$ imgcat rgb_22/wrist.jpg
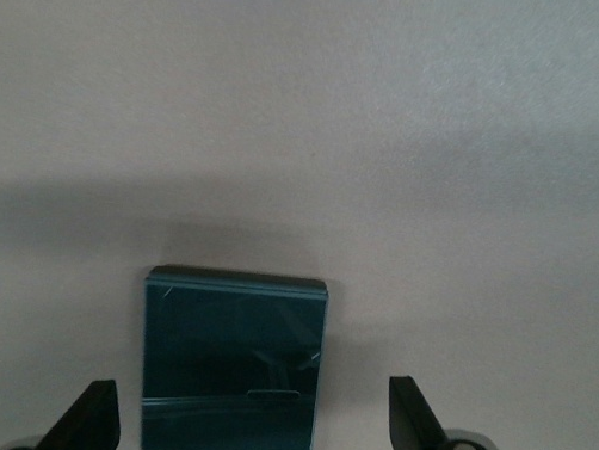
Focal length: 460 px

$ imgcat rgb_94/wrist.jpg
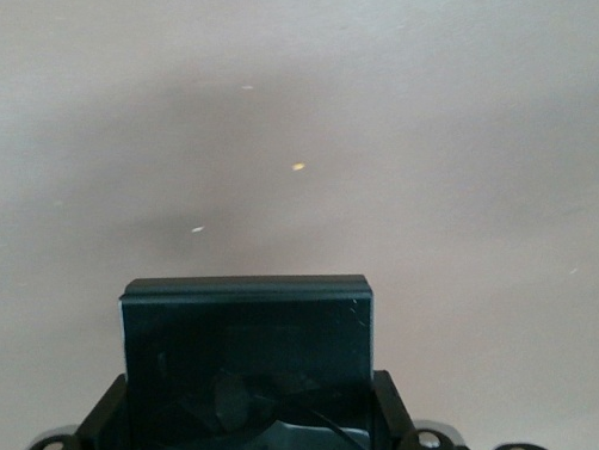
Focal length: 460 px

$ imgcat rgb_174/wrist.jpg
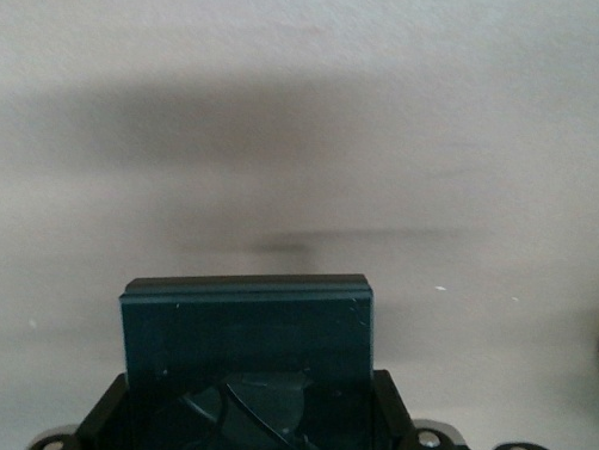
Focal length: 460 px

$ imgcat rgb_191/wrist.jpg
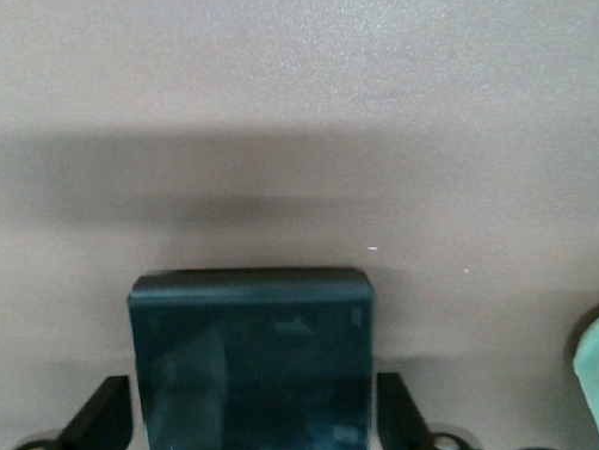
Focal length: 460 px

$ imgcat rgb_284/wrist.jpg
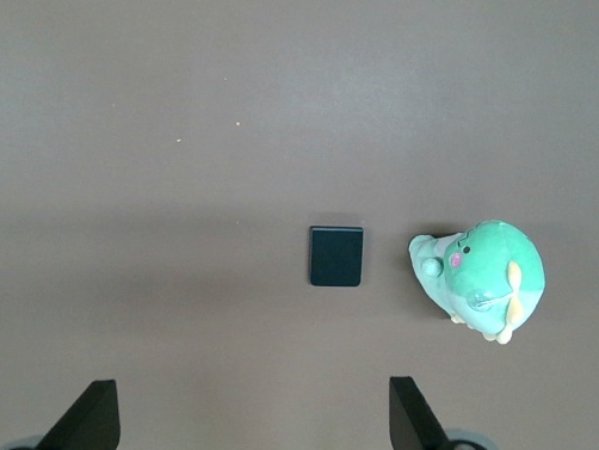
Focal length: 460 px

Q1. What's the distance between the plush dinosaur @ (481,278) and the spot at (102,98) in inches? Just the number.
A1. 20.5

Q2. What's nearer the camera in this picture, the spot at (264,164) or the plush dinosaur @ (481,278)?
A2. plush dinosaur @ (481,278)

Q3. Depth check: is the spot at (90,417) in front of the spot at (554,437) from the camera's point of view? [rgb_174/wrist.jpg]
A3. yes

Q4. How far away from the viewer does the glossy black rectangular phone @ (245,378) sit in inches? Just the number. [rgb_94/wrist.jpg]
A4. 5.1

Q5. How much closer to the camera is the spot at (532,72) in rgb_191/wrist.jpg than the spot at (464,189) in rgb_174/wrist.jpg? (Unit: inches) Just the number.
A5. 1.6

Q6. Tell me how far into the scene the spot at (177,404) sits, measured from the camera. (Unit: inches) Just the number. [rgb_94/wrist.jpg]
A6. 5.1

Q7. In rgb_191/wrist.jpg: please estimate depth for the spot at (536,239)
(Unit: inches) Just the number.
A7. 5.6

